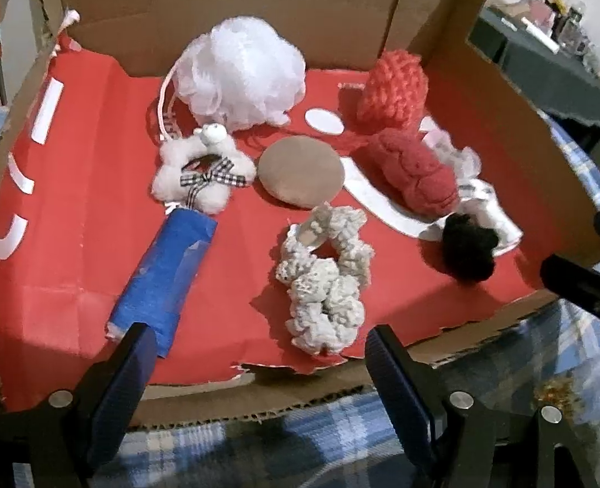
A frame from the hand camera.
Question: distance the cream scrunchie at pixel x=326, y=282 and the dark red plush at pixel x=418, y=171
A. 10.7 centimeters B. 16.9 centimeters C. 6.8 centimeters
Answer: A. 10.7 centimeters

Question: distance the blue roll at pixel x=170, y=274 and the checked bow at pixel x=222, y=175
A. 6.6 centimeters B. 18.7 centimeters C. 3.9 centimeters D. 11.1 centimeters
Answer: A. 6.6 centimeters

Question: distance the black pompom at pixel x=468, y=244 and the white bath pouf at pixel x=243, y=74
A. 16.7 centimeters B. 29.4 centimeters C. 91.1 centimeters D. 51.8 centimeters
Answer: A. 16.7 centimeters

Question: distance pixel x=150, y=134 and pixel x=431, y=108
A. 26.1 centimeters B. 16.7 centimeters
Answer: A. 26.1 centimeters

